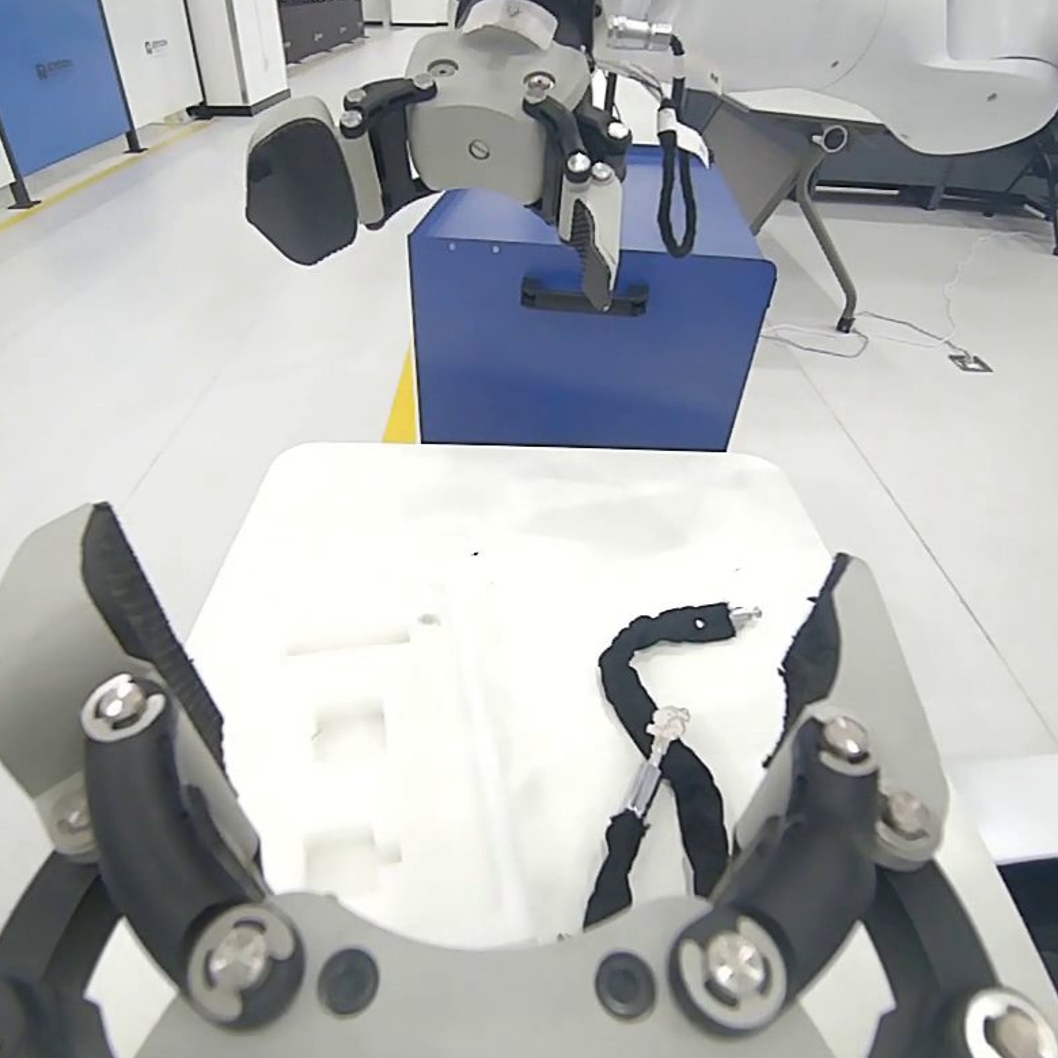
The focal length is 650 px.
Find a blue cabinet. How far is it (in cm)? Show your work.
Pixel: (586, 380)
Edge pixels: (410, 292), (770, 300)
Apparent size = sqrt((770 - 410)**2 + (300 - 292)**2) = 360 px
True size ~ 40.9 cm
Distance = focal length * true size / apparent size = 650 * 40.9 / 360 = 73.8 cm
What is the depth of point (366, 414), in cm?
197.0
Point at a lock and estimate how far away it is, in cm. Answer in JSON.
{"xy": [672, 751], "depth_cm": 45.9}
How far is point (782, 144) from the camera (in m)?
2.247
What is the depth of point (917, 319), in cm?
261.1
